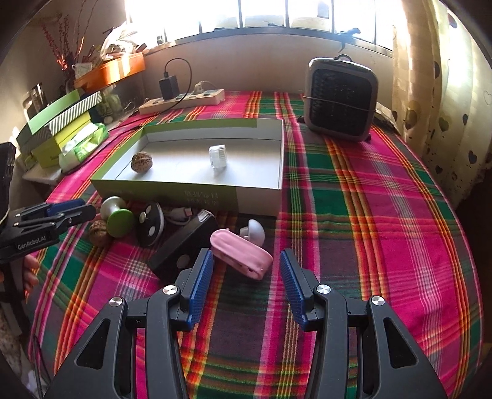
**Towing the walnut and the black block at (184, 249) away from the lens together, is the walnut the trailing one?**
no

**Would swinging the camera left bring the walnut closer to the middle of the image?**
yes

